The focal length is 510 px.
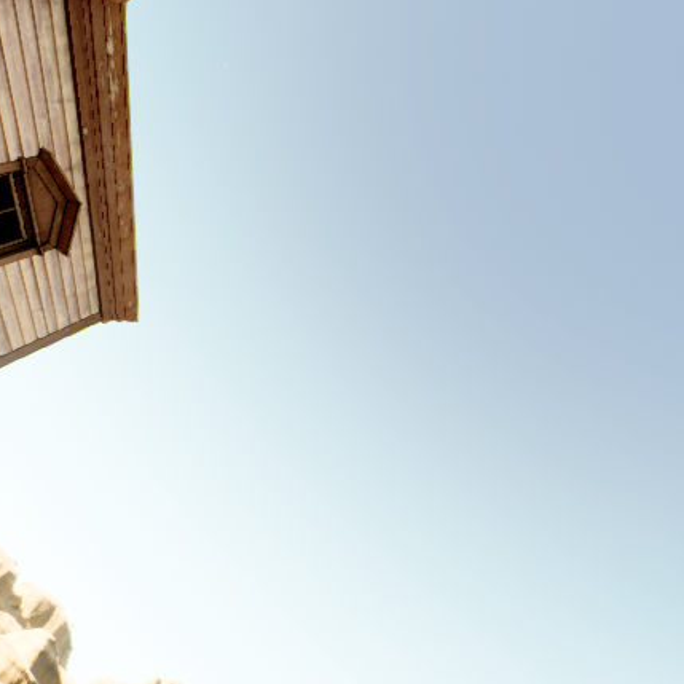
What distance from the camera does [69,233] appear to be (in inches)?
263

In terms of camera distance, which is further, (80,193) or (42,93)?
(80,193)

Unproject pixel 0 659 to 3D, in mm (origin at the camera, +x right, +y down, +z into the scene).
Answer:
(-43888, 41326, 69296)

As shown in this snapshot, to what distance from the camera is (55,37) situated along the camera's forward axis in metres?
5.36

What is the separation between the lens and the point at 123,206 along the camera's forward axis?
7.01 m

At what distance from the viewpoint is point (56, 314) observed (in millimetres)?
7463

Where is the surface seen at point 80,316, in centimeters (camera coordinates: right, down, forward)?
(-378, -36, 783)

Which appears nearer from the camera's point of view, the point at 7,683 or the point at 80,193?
the point at 80,193

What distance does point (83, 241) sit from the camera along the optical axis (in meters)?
7.08

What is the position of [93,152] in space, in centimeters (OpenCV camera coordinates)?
(-289, -222, 633)

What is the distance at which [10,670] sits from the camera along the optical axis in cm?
6962

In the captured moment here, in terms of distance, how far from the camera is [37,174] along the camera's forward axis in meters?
6.04

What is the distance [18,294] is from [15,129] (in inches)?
82.7

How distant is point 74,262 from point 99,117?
2.01m

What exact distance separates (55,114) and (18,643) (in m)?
94.7

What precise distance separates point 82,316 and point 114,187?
6.99 feet

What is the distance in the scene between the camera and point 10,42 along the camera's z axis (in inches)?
201

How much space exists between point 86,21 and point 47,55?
52cm

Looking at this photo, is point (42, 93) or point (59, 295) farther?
point (59, 295)

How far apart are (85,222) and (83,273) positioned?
0.80 meters

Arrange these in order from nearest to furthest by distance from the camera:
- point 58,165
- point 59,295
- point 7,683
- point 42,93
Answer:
point 42,93 < point 58,165 < point 59,295 < point 7,683

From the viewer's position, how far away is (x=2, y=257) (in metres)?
6.30

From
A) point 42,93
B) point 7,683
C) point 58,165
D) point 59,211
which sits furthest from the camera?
point 7,683
